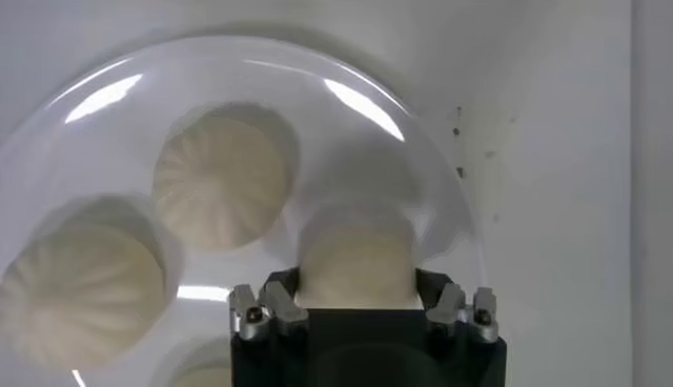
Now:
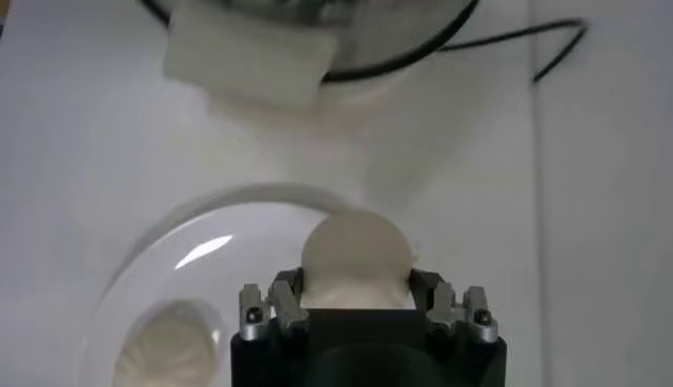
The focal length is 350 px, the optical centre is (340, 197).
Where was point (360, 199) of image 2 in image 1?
[375, 46]
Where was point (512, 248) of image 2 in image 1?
[595, 117]
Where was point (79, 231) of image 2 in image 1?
out of view
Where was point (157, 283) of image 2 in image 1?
[70, 171]
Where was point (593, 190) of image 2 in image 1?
out of view
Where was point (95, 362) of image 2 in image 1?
out of view
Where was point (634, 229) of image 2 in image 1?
out of view
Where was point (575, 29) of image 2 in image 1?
out of view
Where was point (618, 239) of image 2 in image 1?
out of view
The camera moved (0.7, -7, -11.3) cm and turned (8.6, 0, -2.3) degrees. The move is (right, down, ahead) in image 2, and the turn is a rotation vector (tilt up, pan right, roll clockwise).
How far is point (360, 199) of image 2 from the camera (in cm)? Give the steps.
Same point in image 1: (375, 46)
Lens distortion: small
Corrected for the turn = (375, 46) rotated by (-8.6, 0, 2.3) degrees = (378, 106)
Disparity in y = 106 − 199 = -93 px
Pixels from centre = 106 − 197 = -91 px
Depth = (focal length × move down − pixels from centre × move ahead) ÷ disparity = (350 × (-7) − (-91) × (-11.3)) ÷ (-93) = (-2450 − 1028.3) ÷ (-93) = -3478.3 ÷ (-93) = 37.4 cm
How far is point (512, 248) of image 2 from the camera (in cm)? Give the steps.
Same point in image 1: (595, 117)
Lens distortion: small
Corrected for the turn = (595, 117) rotated by (-8.6, 0, 2.3) degrees = (592, 181)
Disparity in x = 592 − 512 = 80 px
Pixels from centre = 592 − 340 = 252 px
Depth = (focal length × move right − pixels from centre × move ahead) ÷ disparity = (350 × 0.7 − 252 × (-11.3)) ÷ 80 = (245 − (-2847.6)) ÷ 80 = 3092.6 ÷ 80 = 38.7 cm
